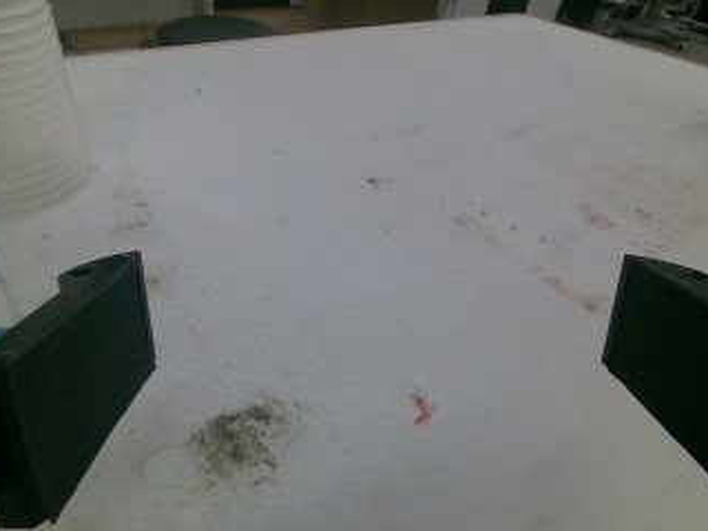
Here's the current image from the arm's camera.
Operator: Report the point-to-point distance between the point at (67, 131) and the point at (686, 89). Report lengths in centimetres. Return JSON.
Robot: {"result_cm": 52.9}
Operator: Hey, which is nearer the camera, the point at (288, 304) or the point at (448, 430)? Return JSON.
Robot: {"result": "point at (448, 430)"}
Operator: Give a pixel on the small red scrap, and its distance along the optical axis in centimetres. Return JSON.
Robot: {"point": [423, 408], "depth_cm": 14.8}
